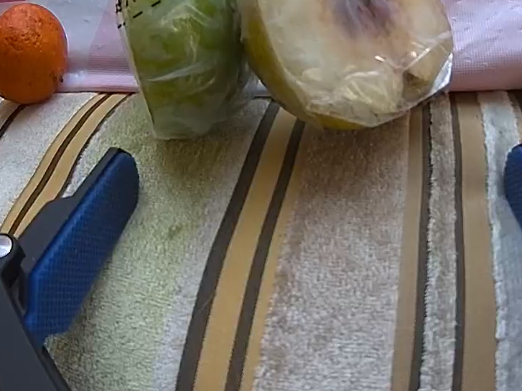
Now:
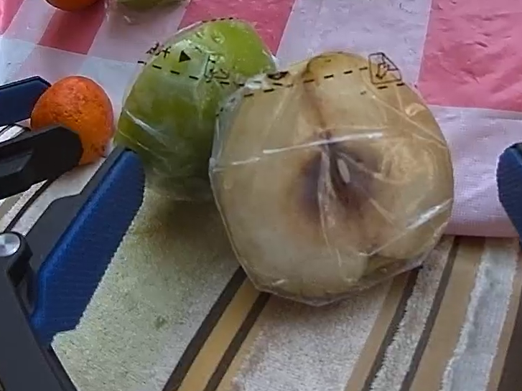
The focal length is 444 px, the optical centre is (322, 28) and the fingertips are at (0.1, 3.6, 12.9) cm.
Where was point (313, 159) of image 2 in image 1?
out of view
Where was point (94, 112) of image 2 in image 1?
[51, 34]
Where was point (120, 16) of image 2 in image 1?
out of view
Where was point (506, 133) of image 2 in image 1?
out of view
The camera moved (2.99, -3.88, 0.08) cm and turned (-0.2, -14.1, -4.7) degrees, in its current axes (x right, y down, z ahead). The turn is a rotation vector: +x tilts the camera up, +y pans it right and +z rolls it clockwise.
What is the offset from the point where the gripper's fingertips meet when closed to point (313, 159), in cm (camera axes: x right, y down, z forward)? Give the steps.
In image 1: out of view, so can't triangulate
Estimated depth ≈ 9.3 cm
Right of the camera ≈ -0.2 cm
Down from the camera ≈ 2.9 cm
From the fingertips = (right, down, depth) - fingertips = (-0.2, 2.9, 9.3) - (0.1, 3.6, 12.9) = (-0.3, -0.7, -3.6) cm
If I closed now, would that point be between the fingertips? maybe
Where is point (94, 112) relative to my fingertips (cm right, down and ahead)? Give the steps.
In image 1: (51, 34)
Lens distortion: too large to triangulate
Estimated depth ≈ 16.0 cm
Right of the camera ≈ -9.2 cm
Down from the camera ≈ 3.4 cm
From the fingertips = (right, down, depth) - fingertips = (-9.2, 3.4, 16.0) - (0.1, 3.6, 12.9) = (-9.3, -0.2, 3.1) cm
If I closed now, would that point be between the fingertips? no
